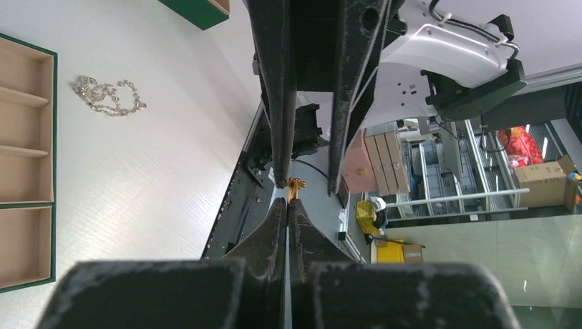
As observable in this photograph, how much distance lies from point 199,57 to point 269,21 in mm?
426

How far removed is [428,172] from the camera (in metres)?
4.139

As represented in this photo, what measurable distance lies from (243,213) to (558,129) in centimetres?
479.8

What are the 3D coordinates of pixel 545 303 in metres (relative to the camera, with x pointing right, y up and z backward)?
(3.033, -1.658, -3.613)

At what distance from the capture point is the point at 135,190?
0.375 m

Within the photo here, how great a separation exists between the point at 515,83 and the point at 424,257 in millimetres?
4155

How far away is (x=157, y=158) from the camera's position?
410 mm

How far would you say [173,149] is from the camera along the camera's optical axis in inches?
17.32

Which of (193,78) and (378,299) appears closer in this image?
(378,299)

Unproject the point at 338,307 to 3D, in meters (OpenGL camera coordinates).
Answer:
(0.005, -0.014, -0.030)

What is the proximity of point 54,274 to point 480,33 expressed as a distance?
20.08 inches

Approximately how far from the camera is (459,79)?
38.2 cm

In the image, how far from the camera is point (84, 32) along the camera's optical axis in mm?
349

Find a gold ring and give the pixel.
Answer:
(294,188)

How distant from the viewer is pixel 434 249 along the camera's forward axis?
3.962 m

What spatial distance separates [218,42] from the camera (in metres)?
0.581

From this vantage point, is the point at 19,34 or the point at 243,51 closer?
the point at 19,34

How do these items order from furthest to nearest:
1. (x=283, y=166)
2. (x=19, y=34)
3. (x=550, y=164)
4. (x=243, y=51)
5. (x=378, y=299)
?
1. (x=550, y=164)
2. (x=243, y=51)
3. (x=19, y=34)
4. (x=283, y=166)
5. (x=378, y=299)
